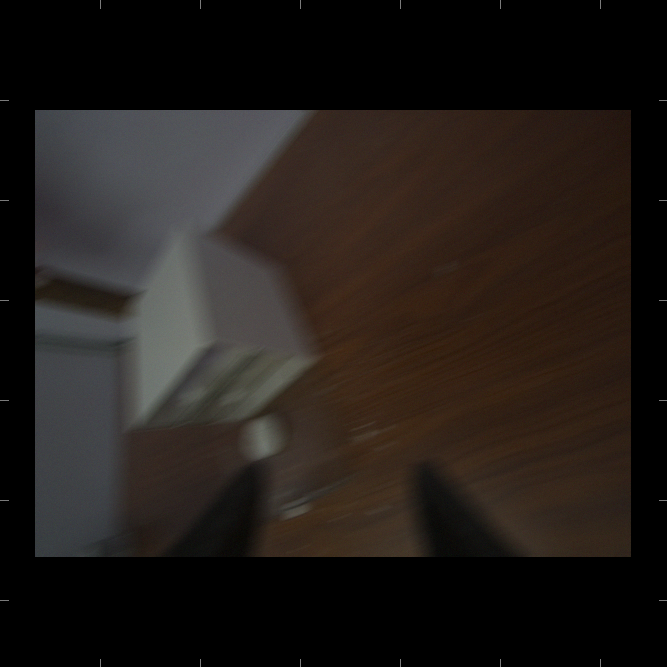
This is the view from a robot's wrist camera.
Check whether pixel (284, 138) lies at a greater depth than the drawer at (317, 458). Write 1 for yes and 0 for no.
1
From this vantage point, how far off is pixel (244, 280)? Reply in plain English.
The depth is 32.2 cm.
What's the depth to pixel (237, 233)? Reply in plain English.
I'd say 51.1 cm.
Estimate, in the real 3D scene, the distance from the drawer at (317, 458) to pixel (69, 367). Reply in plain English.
85.5 cm
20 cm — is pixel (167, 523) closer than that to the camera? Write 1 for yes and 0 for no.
0
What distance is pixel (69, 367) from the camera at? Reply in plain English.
70.9 cm from the camera.
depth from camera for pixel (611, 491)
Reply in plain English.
Roughly 16.7 cm.
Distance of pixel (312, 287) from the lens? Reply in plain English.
Pixel (312, 287) sits about 36.0 cm away.
